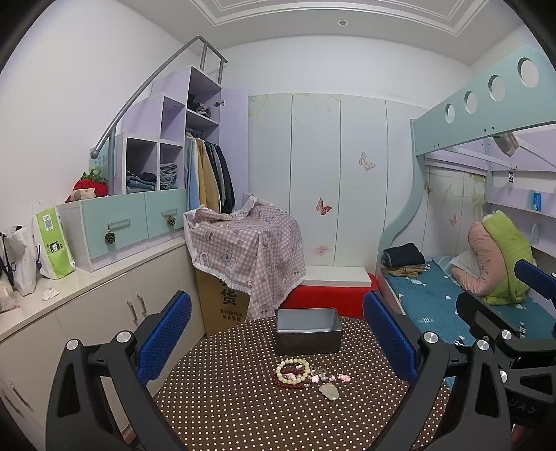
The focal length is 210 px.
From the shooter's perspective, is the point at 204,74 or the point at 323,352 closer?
the point at 323,352

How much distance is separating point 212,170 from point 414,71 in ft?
6.588

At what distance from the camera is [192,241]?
114.6cm

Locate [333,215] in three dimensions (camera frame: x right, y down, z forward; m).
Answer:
(0.444, -0.138, 1.710)

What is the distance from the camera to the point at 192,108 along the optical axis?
131.7 cm

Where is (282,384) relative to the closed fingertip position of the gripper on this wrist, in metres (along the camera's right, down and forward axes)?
(0.007, 0.256, 0.205)

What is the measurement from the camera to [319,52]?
1.405 metres

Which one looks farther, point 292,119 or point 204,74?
point 292,119

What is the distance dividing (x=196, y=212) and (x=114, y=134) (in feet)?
2.100

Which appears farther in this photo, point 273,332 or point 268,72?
point 268,72

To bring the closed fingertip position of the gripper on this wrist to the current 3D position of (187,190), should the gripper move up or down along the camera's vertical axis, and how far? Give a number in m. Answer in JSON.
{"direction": "up", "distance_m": 0.299}

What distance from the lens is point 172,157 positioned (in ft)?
4.016

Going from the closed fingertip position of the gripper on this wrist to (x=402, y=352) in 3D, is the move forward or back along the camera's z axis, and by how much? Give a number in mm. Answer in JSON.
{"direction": "back", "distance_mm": 67}

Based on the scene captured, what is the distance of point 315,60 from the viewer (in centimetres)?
143.3

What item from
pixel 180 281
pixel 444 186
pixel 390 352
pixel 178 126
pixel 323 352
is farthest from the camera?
pixel 444 186

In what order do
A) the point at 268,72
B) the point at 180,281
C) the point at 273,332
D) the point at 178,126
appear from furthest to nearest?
the point at 268,72 > the point at 178,126 > the point at 180,281 > the point at 273,332

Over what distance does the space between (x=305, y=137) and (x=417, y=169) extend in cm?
96.9

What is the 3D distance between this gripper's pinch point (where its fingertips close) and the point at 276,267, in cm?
114.2

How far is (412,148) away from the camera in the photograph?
1.441 m

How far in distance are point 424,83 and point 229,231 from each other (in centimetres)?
210.3

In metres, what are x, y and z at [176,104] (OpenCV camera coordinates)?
(-0.657, -0.825, 1.093)

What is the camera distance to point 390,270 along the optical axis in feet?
4.751

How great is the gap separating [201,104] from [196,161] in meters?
0.562

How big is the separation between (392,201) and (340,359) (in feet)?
4.985

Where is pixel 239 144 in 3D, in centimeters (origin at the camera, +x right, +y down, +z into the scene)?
(-32.2, -72.1, 165.4)

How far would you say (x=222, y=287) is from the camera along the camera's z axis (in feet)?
3.923

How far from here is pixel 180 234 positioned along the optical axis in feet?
4.042
